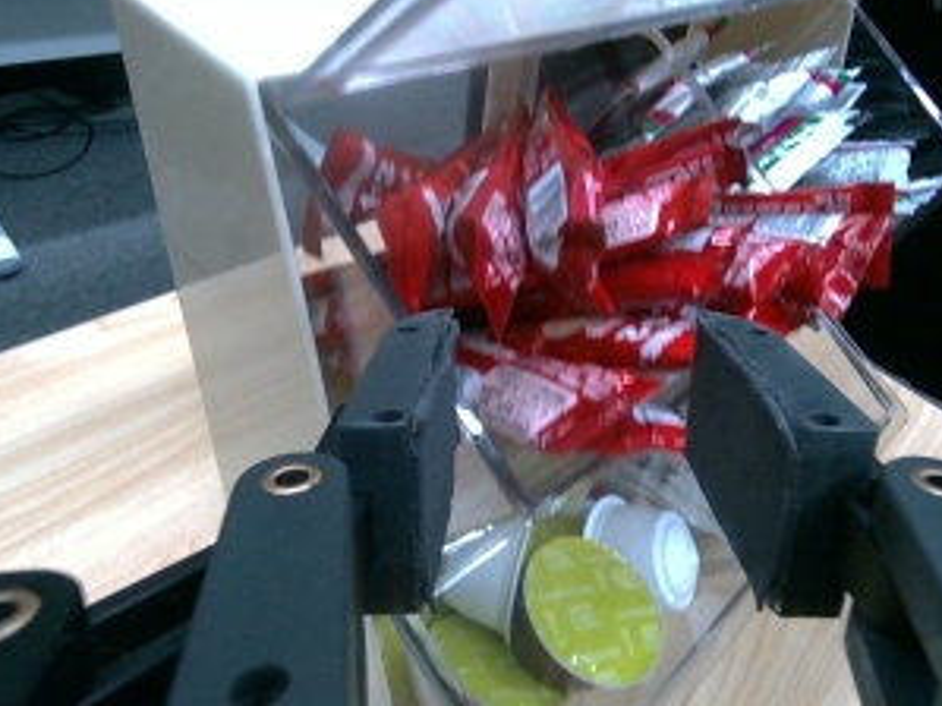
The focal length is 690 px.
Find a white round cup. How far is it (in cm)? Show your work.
Location: (644, 531)
Edges: (603, 499), (695, 580)
Span in pixels = sqrt((695 - 603)^2 + (580 - 499)^2) = 123 px
Real span: about 4.7 cm
Distance = focal length * real span / span in pixels = 690 * 4.7 / 123 = 26.4 cm
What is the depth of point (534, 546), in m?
0.242
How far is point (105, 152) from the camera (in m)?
1.687
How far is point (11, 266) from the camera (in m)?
1.310
